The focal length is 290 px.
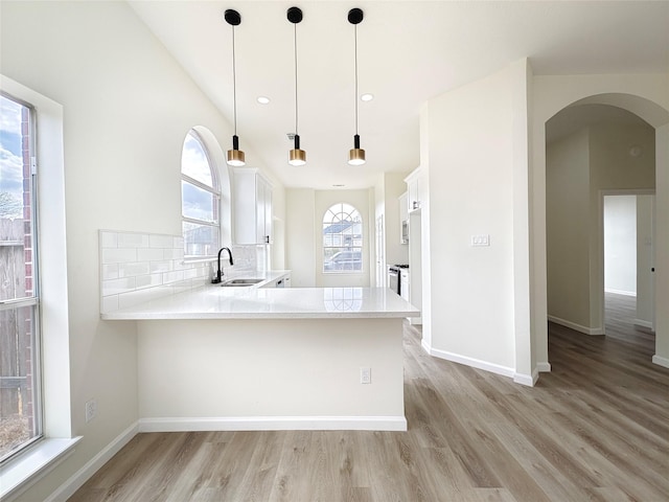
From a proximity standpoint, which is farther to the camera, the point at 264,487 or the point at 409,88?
the point at 409,88

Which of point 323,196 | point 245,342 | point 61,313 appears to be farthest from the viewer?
point 323,196

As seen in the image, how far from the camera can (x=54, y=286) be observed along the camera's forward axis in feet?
4.75

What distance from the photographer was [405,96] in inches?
127

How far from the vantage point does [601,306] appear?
396 cm

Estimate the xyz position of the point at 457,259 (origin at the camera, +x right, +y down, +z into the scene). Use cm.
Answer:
(132, 10, 314)

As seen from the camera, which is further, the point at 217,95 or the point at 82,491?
the point at 217,95

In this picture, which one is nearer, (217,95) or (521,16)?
(521,16)

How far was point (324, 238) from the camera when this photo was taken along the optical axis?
8141mm

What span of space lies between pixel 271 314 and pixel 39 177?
1.31 meters

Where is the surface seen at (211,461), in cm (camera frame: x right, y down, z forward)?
(-72, 124, 172)

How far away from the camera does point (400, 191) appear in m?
6.19

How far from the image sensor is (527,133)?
8.69 feet

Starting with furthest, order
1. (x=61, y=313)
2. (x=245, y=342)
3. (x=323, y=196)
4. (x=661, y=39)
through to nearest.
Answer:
(x=323, y=196), (x=661, y=39), (x=245, y=342), (x=61, y=313)

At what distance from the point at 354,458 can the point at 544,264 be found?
246cm

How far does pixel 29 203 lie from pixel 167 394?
4.59ft

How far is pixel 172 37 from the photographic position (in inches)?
88.0

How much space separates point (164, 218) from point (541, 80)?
3733 millimetres

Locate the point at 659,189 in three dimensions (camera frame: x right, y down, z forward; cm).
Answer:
(333, -63, 300)

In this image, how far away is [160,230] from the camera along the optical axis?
2297 millimetres

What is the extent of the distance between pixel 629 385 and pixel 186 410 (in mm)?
3672

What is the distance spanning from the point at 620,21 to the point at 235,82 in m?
3.19

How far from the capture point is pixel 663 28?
2287 mm
